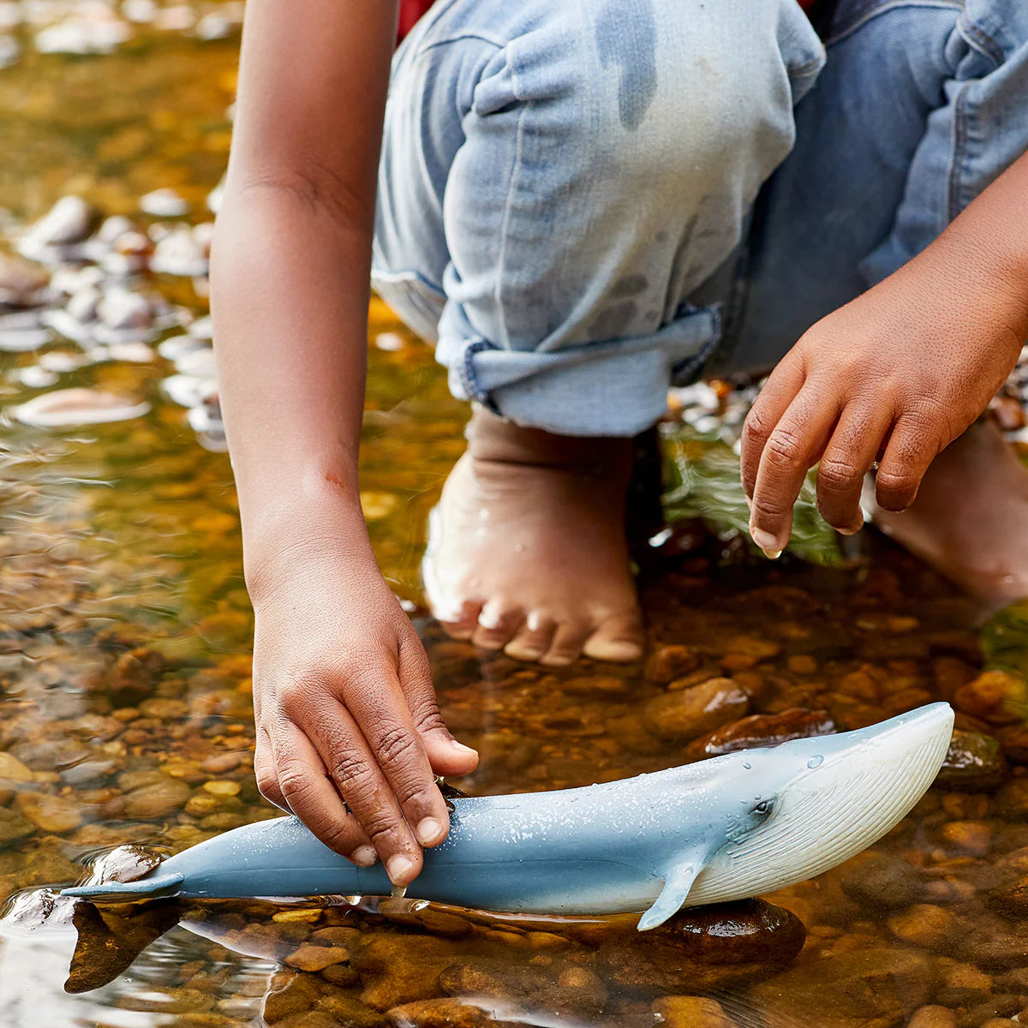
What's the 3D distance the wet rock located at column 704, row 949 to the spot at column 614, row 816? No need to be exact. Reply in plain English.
Straight line: 0.06 meters.
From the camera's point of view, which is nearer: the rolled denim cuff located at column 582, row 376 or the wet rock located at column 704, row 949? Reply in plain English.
The wet rock is nearer.
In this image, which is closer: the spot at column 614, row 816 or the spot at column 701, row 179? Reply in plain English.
That would be the spot at column 614, row 816.
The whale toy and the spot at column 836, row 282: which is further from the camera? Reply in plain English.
It's the spot at column 836, row 282.
